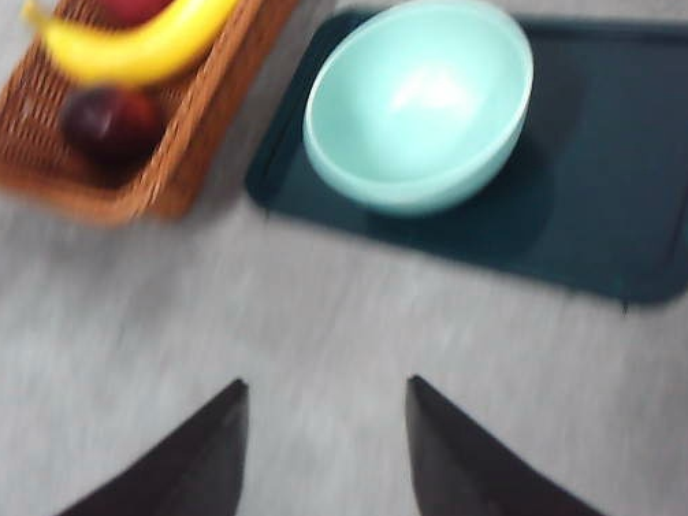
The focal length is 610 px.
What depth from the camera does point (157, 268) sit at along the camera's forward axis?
16.41 inches

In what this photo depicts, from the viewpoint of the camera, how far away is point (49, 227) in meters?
0.472

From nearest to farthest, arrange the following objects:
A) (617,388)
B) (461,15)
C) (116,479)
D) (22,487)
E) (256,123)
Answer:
(116,479) → (617,388) → (461,15) → (22,487) → (256,123)

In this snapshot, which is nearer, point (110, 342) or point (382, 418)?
point (382, 418)

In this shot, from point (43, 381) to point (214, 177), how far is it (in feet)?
0.589

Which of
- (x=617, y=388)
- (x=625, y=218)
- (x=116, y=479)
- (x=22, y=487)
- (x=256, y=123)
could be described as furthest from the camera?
(x=256, y=123)

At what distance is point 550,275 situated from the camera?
0.314m

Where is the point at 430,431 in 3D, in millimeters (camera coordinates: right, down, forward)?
(14, 28, 100)

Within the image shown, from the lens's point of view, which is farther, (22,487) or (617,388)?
(22,487)

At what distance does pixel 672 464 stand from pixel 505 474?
0.740 feet

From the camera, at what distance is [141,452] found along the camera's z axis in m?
0.362

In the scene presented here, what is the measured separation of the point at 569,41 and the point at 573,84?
0.103ft

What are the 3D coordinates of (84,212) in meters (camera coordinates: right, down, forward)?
(-0.161, -0.028, 0.377)

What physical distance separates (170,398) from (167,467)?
0.983ft

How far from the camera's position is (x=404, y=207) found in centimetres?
32.4

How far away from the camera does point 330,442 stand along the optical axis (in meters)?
0.324

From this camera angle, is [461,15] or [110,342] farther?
[110,342]

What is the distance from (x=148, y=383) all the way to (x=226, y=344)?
0.186 feet

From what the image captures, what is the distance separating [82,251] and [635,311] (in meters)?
0.364

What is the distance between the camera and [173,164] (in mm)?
370

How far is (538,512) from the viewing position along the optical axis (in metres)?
0.076

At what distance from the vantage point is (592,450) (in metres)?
0.281

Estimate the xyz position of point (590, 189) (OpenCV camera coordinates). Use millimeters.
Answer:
(129, -36, 329)
